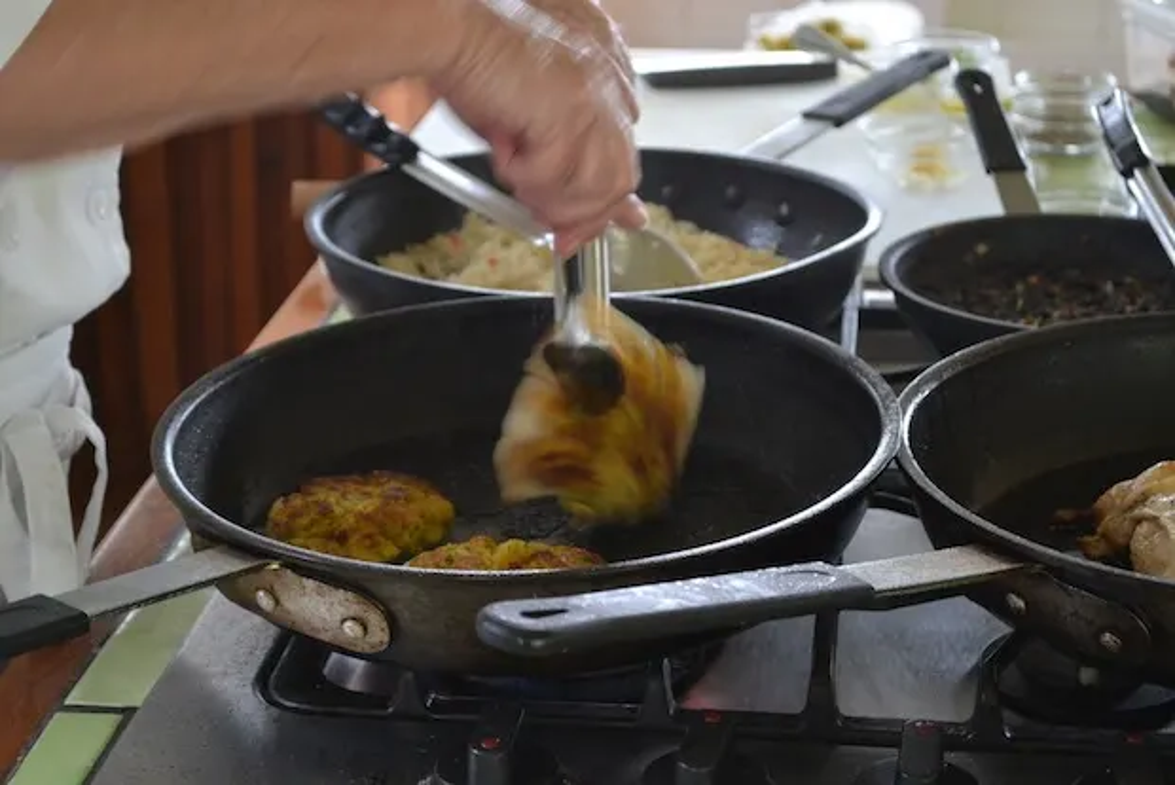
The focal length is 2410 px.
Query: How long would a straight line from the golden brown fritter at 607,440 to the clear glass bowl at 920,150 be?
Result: About 54.0 cm.
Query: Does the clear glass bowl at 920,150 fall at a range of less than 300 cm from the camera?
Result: Yep.
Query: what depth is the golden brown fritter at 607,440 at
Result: About 99.4 cm.
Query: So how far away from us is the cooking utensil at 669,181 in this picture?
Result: About 129.2 cm.
